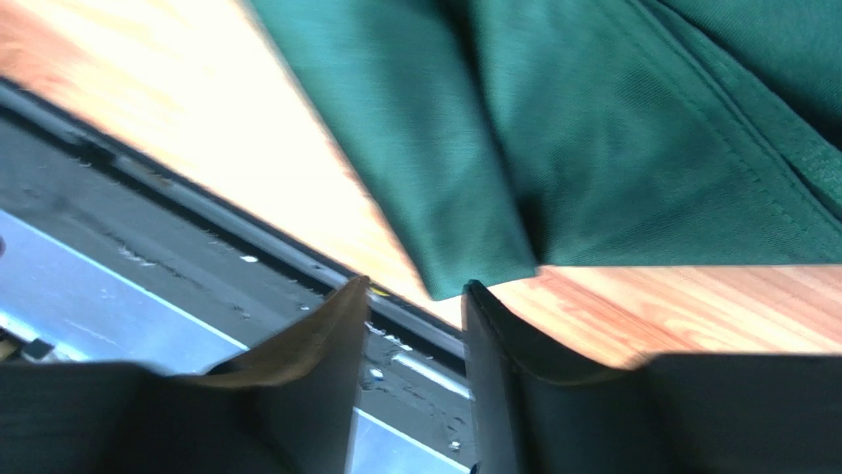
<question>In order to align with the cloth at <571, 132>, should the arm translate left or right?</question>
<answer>Right, that's it.</answer>
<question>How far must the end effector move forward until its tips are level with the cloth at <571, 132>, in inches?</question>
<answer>0.9 in from the fingertips.</answer>
